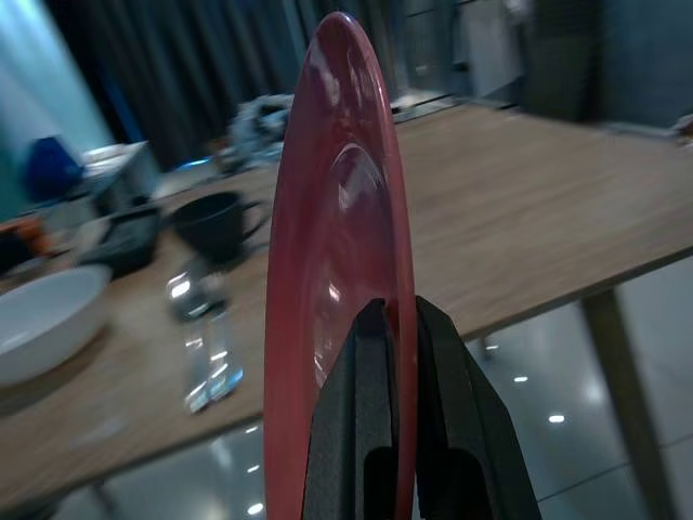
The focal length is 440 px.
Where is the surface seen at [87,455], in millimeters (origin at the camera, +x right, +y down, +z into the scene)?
(-166, 125, 284)

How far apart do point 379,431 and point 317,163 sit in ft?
0.42

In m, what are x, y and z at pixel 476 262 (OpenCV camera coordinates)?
(0.106, 0.003, 0.362)

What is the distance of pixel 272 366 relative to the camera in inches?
8.52

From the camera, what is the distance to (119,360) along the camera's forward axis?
0.37 metres

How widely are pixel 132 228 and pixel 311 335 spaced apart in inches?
22.95

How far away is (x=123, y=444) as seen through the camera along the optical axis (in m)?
0.28

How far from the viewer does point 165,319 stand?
1.355 ft

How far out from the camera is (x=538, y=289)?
31.1 cm

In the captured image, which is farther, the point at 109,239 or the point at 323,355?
the point at 109,239

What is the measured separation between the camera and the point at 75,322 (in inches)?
15.53

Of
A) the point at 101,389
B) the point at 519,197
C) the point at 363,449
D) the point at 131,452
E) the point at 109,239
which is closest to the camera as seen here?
the point at 363,449

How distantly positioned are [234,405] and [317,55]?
0.740 feet

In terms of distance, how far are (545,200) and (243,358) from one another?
315 mm

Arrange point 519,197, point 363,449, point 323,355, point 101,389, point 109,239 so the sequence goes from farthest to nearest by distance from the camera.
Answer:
point 109,239
point 519,197
point 101,389
point 323,355
point 363,449

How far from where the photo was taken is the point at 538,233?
1.242 feet

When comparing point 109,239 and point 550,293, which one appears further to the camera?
point 109,239

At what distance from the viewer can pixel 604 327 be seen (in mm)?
460

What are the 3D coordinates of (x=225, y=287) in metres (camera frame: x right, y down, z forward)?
(-0.121, 0.028, 0.442)

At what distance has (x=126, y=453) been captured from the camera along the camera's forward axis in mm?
276

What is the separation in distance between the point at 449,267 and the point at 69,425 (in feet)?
1.00

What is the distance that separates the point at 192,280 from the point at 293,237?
28.3 cm
